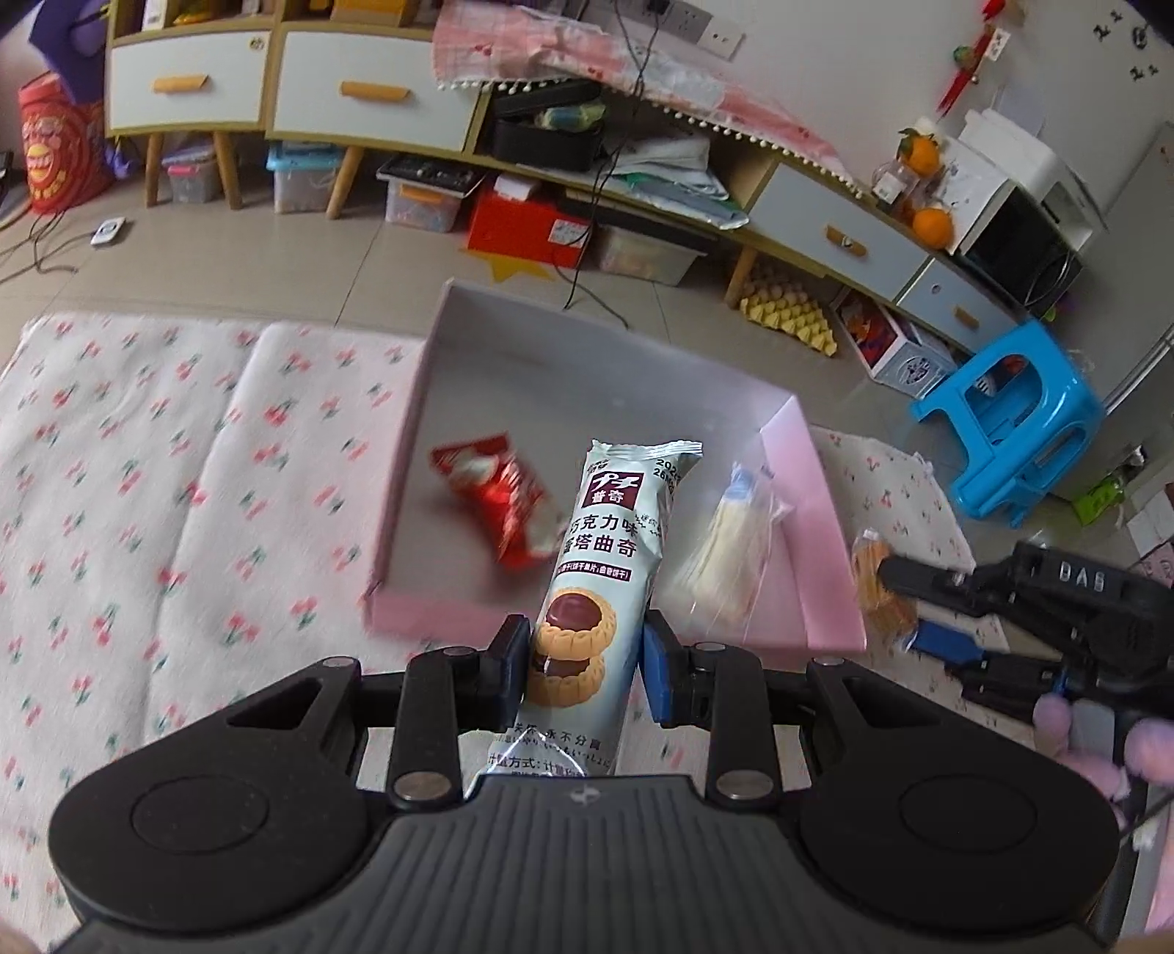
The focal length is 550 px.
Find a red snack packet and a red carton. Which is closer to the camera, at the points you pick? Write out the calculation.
Red snack packet: pixel (500, 507), depth ≈ 24.2 cm
Red carton: pixel (529, 228), depth ≈ 93.3 cm
Compare the depths: 24.2 < 93.3
Answer: red snack packet
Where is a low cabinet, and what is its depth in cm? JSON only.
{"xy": [661, 147], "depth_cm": 86.3}
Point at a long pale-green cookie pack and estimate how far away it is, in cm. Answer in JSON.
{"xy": [610, 551], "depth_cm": 14.7}
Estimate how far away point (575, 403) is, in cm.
33.5
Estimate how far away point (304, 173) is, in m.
0.801
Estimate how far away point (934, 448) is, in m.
1.220
